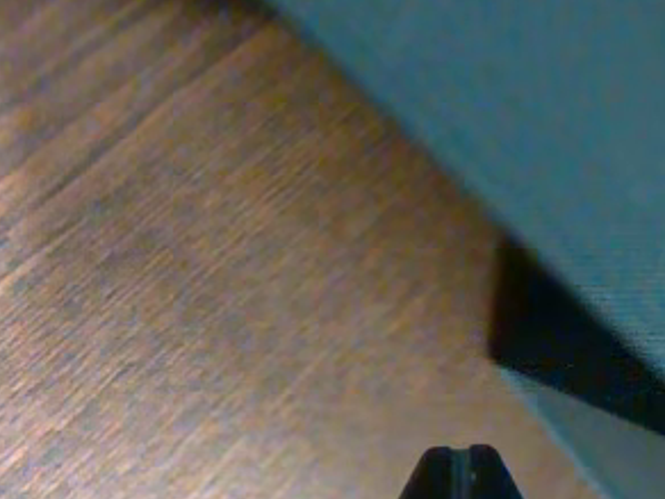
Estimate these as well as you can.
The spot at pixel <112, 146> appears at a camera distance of 14.0 centimeters.
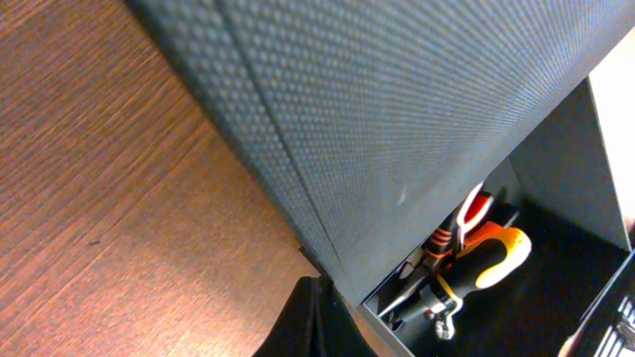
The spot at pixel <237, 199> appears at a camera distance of 20.8 centimeters.
